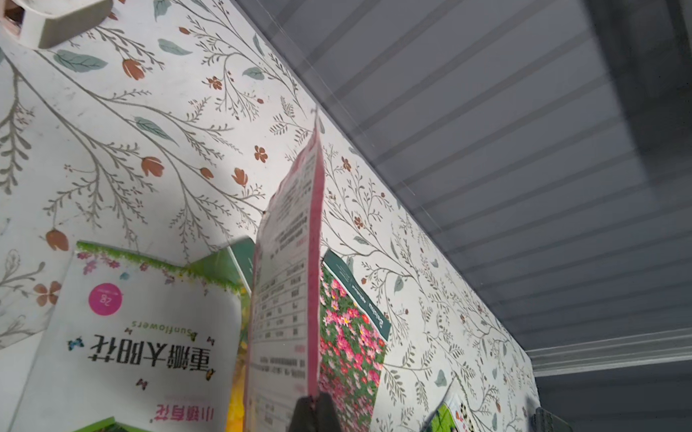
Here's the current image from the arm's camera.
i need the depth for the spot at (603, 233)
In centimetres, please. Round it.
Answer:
About 56 cm.
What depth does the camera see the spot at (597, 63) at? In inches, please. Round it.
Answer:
That's 16 in.
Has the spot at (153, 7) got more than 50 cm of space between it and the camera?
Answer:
no
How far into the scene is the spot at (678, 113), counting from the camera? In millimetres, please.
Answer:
It's roughly 432 mm from the lens.
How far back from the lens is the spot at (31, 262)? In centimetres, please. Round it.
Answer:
Roughly 15 cm from the viewpoint.
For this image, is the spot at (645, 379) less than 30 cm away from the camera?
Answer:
no
